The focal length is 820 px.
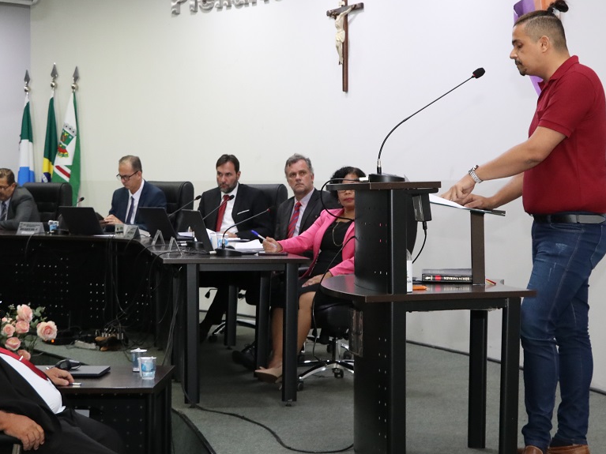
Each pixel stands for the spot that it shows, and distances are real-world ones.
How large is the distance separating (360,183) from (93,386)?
1.04 meters

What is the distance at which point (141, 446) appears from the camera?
103 inches

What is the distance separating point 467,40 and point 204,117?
2.86 metres

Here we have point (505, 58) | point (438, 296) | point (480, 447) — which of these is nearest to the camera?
point (438, 296)

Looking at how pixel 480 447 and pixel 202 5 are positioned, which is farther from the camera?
pixel 202 5

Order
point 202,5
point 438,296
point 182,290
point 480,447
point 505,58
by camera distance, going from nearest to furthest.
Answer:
point 438,296 → point 480,447 → point 182,290 → point 505,58 → point 202,5

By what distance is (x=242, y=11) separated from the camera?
6.79 m

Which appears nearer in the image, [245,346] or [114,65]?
[245,346]

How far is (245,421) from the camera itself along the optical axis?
11.4ft

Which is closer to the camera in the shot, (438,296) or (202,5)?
(438,296)

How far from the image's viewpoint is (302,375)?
415 centimetres

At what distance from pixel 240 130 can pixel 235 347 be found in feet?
7.31

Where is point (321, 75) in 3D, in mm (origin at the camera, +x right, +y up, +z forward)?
(136, 1134, 6107)

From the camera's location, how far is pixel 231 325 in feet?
16.7

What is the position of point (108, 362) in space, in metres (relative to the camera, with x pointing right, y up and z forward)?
(-1.11, -0.77, 4.76)

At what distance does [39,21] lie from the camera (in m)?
8.34

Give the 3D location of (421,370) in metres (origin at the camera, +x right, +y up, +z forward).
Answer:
(0.65, -0.79, 4.52)

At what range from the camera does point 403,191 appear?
2553mm

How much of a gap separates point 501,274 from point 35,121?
219 inches

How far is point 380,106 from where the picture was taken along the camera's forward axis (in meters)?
5.58

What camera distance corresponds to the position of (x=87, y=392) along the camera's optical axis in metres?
2.56

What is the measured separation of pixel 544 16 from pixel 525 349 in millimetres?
1108

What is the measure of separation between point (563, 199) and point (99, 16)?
6.21 meters
